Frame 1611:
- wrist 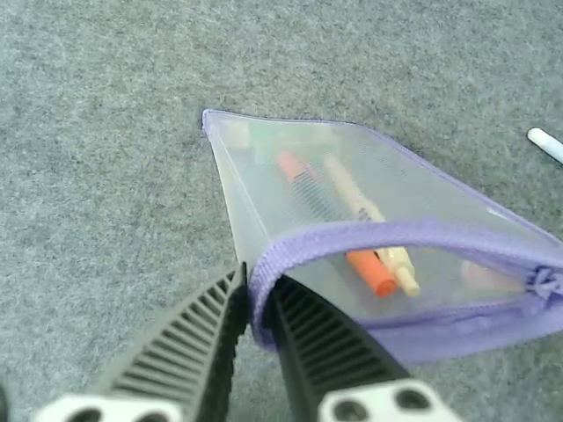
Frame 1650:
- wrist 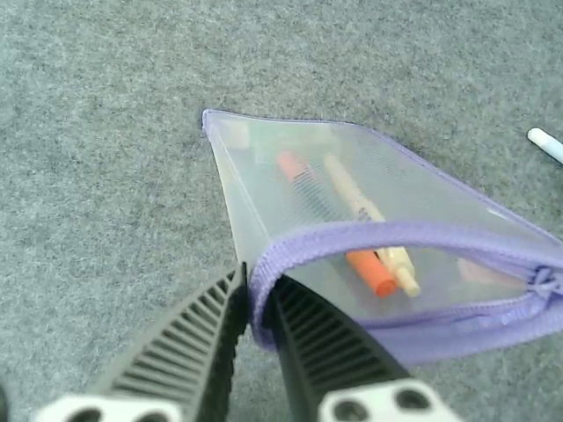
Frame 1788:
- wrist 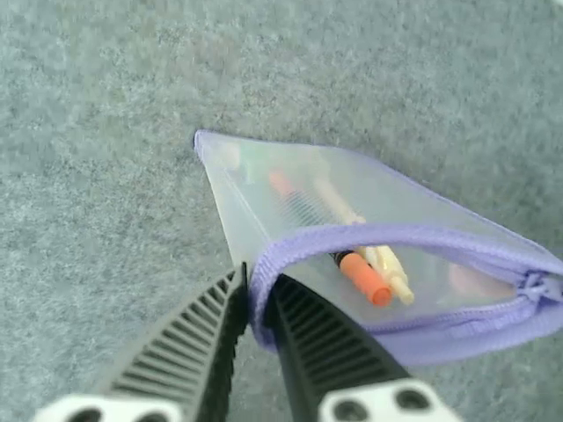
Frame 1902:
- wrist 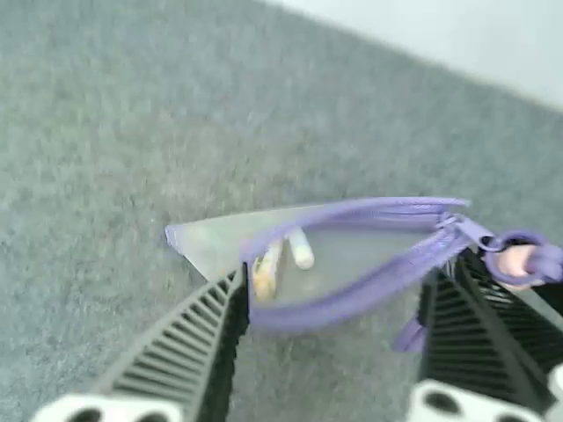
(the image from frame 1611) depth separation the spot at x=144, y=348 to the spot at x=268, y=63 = 0.225 m
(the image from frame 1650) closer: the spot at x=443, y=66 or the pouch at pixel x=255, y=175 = the pouch at pixel x=255, y=175
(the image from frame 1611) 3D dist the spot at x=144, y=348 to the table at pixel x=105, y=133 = 0.236 m
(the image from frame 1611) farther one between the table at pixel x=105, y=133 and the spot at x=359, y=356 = the table at pixel x=105, y=133
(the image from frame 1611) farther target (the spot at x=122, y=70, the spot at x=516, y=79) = the spot at x=516, y=79
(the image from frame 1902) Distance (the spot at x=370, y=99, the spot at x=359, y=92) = 0.015 m
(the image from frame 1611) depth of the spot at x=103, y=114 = 0.289 m
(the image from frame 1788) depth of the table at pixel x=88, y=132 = 0.289 m
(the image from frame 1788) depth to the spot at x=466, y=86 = 0.359 m
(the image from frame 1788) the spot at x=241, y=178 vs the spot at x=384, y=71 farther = the spot at x=384, y=71
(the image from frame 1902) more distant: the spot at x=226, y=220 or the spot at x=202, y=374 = the spot at x=226, y=220
